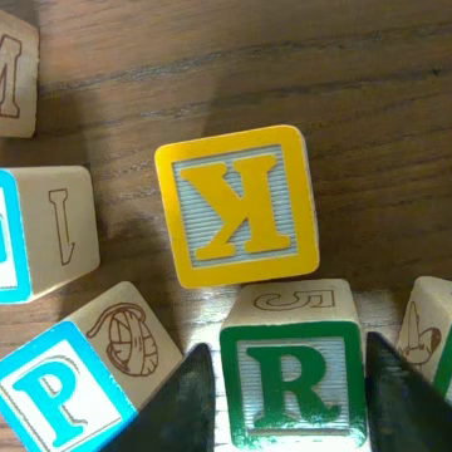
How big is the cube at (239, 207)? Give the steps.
Actual span ~ 3.0 cm
Edges: (226, 134), (252, 280)
Span in pixels = sqrt((252 - 226)**2 + (280 - 134)**2) = 148 px
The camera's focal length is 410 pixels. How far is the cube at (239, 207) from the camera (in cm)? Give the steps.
Depth = focal length * actual span / span in pixels = 410 * 3.0 / 148 = 8.3 cm
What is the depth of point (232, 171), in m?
0.081
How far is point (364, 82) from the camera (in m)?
0.105
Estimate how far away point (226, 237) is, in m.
0.084
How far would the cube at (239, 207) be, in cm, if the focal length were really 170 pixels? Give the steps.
Depth = focal length * actual span / span in pixels = 170 * 3.0 / 148 = 3.4 cm
